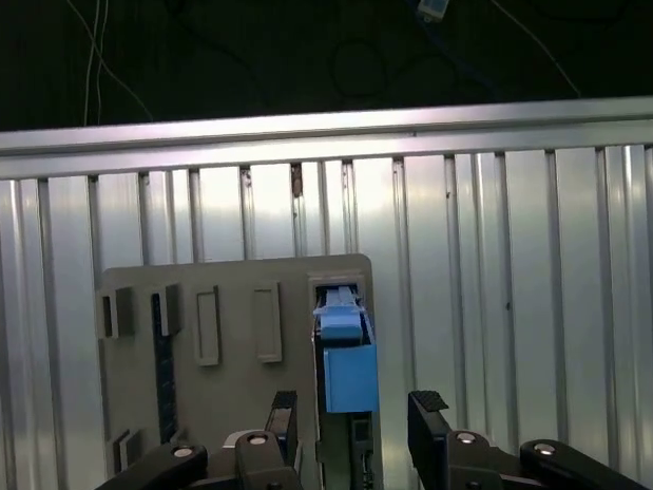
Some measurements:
closer one? the disk @ x=350, y=375 / the spot at x=541, y=24
[1] the disk @ x=350, y=375 [2] the spot at x=541, y=24
1

Farther one, the spot at x=495, y=207 or the spot at x=164, y=82?
[1] the spot at x=495, y=207 [2] the spot at x=164, y=82
2

Would the spot at x=549, y=304 be more than 19 cm from the camera in this shot?
[1] No [2] Yes
2

Please give distance of the disk @ x=350, y=375 from the spot at x=164, y=82.
[1] 71.4 cm [2] 43.5 cm [3] 191.7 cm [4] 117.0 cm
4

Between the spot at x=80, y=107 and the spot at x=367, y=332, which is further from where the shot was taken?
[1] the spot at x=367, y=332 [2] the spot at x=80, y=107
2

